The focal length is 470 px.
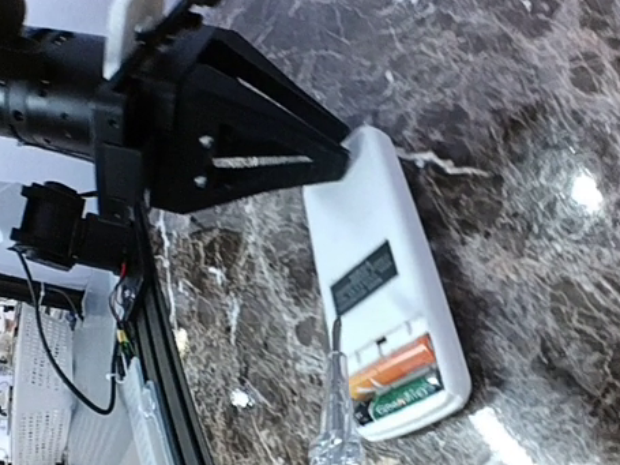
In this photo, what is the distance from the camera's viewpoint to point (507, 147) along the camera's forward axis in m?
0.16

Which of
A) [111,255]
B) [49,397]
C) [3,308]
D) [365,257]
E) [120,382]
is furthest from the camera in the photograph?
[3,308]

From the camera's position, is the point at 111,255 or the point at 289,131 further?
the point at 111,255

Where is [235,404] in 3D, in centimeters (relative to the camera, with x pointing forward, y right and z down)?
(27.4, -4.7, 10.6)

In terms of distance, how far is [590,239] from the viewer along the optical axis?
5.05 inches

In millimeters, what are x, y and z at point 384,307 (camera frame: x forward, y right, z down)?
(170, 28, 28)

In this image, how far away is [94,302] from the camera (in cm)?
67.3

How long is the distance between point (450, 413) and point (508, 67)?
135 mm

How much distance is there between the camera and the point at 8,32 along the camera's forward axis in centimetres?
15.3

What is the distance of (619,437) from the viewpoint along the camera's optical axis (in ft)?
0.34

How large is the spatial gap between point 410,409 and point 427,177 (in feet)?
0.31

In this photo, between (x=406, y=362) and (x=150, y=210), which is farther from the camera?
(x=150, y=210)

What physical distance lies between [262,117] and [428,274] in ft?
0.29

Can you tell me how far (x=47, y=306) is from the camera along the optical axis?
2.395 ft

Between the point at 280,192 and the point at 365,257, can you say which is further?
the point at 280,192

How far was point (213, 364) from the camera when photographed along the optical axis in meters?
0.31

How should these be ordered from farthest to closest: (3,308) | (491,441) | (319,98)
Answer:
(3,308) → (319,98) → (491,441)

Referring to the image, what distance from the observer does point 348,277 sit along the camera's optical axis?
0.621 feet

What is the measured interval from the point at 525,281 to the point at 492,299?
0.046 feet

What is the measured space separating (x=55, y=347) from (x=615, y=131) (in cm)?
86.0

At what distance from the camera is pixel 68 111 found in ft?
0.58

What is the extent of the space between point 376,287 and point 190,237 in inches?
10.00

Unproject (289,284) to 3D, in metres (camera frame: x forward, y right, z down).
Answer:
(0.256, -0.011, 0.028)
